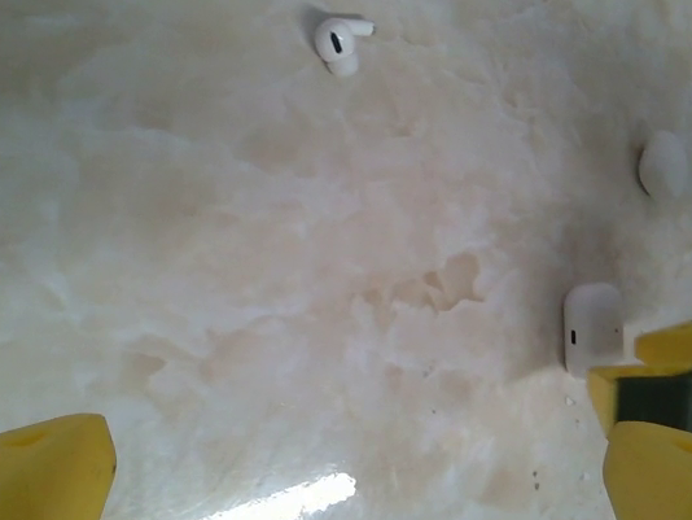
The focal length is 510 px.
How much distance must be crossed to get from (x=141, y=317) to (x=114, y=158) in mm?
51

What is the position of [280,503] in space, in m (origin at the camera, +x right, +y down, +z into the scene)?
(-0.025, 0.093, 0.195)

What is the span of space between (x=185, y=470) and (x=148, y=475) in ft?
0.04

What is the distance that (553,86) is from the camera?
1.001 feet

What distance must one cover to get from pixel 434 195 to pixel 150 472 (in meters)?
0.17

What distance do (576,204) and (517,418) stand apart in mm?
138

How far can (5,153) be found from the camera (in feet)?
0.47

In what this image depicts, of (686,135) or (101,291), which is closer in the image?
(101,291)

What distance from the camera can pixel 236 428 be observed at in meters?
0.18

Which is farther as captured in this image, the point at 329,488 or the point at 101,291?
the point at 329,488

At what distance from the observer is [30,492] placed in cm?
7.4

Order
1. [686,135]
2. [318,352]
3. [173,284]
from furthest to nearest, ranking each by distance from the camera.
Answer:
[686,135]
[318,352]
[173,284]

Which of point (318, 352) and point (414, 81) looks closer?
point (318, 352)

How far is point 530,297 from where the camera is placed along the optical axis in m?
0.29

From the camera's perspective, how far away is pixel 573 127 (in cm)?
31.8

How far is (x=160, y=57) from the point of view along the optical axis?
17.0 cm

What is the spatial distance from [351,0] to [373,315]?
13.5 cm

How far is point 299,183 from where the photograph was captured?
0.660 ft

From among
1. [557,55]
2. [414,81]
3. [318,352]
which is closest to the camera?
[318,352]

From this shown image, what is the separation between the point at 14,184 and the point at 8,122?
0.058 ft

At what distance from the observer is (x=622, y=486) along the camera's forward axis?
8.8 cm

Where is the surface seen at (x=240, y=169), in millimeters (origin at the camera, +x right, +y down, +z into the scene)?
(-38, -33, 186)

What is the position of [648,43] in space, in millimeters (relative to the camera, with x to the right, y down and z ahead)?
(232, -166, 382)
